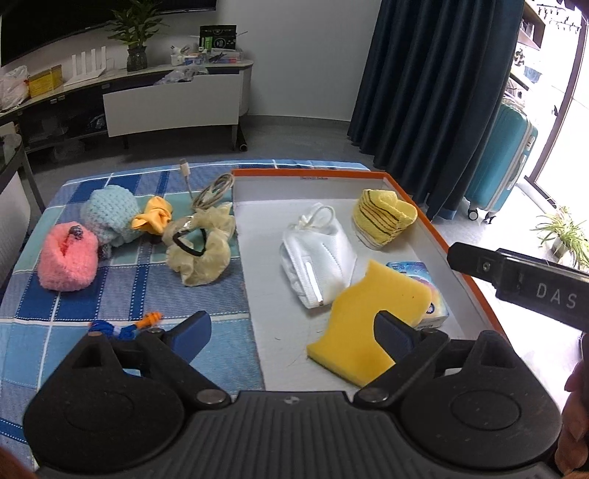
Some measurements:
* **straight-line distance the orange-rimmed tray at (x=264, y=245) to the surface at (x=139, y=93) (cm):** 96
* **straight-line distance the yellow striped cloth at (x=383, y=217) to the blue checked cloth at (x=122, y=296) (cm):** 28
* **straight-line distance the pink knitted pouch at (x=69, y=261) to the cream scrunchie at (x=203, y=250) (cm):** 13
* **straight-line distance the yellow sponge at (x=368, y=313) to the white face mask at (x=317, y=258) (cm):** 7
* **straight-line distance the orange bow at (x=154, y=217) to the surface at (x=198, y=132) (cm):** 126
